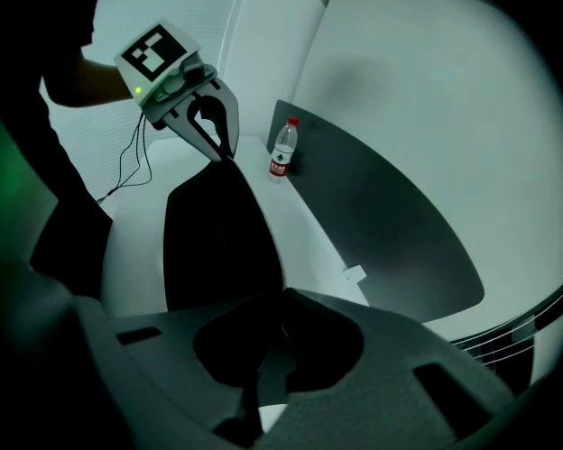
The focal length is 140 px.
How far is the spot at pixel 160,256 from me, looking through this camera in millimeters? around 235 millimetres
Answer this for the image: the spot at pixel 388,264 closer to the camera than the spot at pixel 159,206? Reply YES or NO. YES
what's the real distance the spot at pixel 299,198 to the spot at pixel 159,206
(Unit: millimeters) around 440 millimetres
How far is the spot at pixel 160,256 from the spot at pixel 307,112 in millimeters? around 540 millimetres
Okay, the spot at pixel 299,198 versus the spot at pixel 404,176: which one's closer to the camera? the spot at pixel 404,176
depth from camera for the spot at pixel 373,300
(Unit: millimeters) around 262 millimetres
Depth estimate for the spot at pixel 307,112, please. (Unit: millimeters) around 333 millimetres
